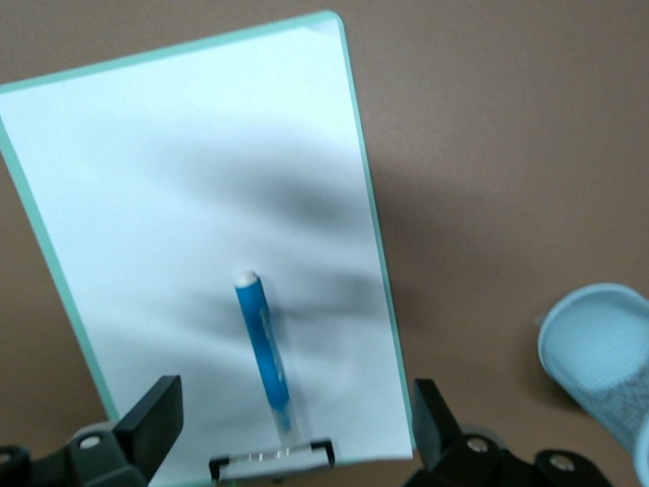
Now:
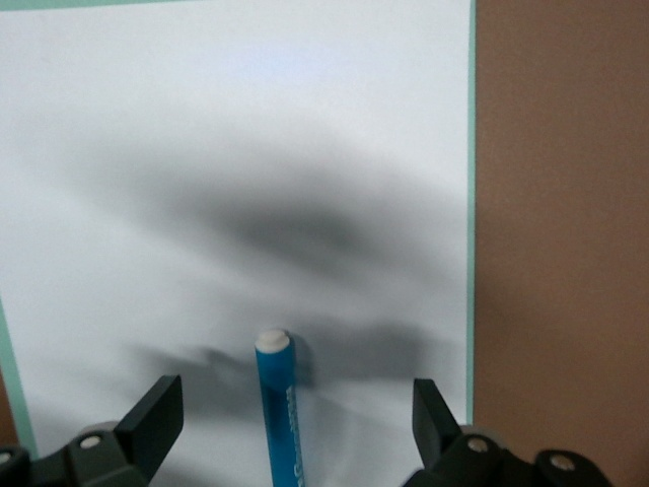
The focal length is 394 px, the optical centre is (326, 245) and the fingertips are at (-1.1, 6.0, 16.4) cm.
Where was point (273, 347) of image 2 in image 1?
[246, 282]
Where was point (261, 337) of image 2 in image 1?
[237, 277]
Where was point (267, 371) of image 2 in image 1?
[244, 302]
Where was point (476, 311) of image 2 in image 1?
[386, 245]
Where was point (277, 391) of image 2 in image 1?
[254, 317]
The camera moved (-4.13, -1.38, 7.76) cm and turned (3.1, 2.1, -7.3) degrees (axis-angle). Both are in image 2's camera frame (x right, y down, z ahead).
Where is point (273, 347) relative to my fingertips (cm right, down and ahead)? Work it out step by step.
Same point in image 1: (246, 282)
Lens distortion: small
Corrected for the turn = (246, 282) rotated by (-3.1, -2.1, 7.3) degrees = (225, 292)
Parallax in y = 292 - 347 = -55 px
Pixels from centre = 292 - 245 = 47 px
Depth = (focal length · move down - pixels from centre · move ahead) / parallax = (394 · (-1.38) - 47 · 7.76) / (-55) = (-543.72 - 364.72) / (-55) = -908.44 / (-55) = 16.5 cm
Right of the camera = (x - centre x) · depth / focal length = (273 - 326) · 16.5 / 394 = -2.2 cm
Down from the camera = (y - centre y) · depth / focal length = (347 - 245) · 16.5 / 394 = 4.3 cm
Offset = (right, down, depth) - fingertips = (-2.2, 4.3, 16.5) - (-1.1, 6.0, 16.4) = (-1.1, -1.7, 0.1) cm
Between the fingers? maybe
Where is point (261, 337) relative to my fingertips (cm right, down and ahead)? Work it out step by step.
Same point in image 1: (237, 277)
Lens distortion: small
Corrected for the turn = (237, 277) rotated by (-3.1, -2.1, 7.3) degrees = (216, 286)
Parallax in y = 286 - 337 = -51 px
Pixels from centre = 286 - 245 = 41 px
Depth = (focal length · move down - pixels from centre · move ahead) / parallax = (394 · (-1.38) - 41 · 7.76) / (-51) = (-543.72 - 318.16) / (-51) = -861.88 / (-51) = 16.9 cm
Right of the camera = (x - centre x) · depth / focal length = (261 - 326) · 16.9 / 394 = -2.8 cm
Down from the camera = (y - centre y) · depth / focal length = (337 - 245) · 16.9 / 394 = 3.9 cm
Offset = (right, down, depth) - fingertips = (-2.8, 3.9, 16.9) - (-1.1, 6.0, 16.4) = (-1.7, -2.1, 0.5) cm
Between the fingers? no
